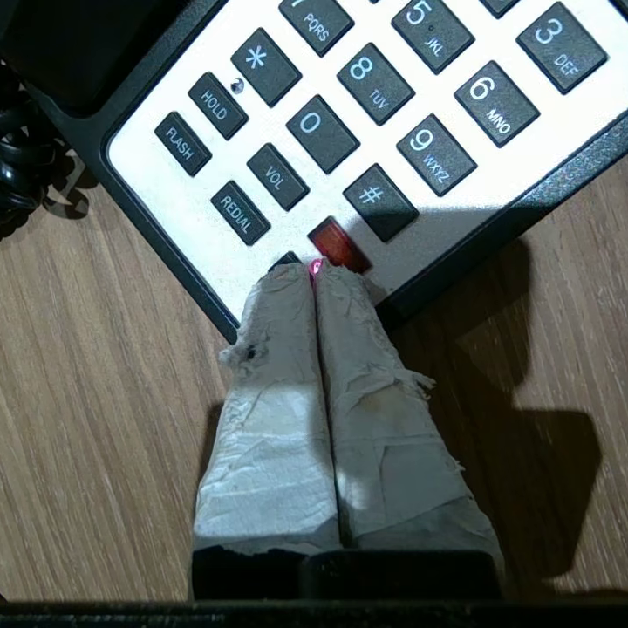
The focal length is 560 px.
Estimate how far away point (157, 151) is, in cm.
13.8
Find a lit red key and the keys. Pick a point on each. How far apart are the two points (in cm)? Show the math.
Lit red key: at (337, 244), depth: about 12.9 cm
Keys: at (373, 87), depth: about 11.9 cm
Offset across the image: about 3.3 cm
Depth offset = 12.9 - 11.9 = 1.0 cm
Distance = sqrt(offset across the image^2 + depth offset^2) = sqrt(3.3^2 + 1.0^2) = 3.4 cm
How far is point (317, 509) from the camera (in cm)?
7.4
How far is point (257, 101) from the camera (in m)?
0.128
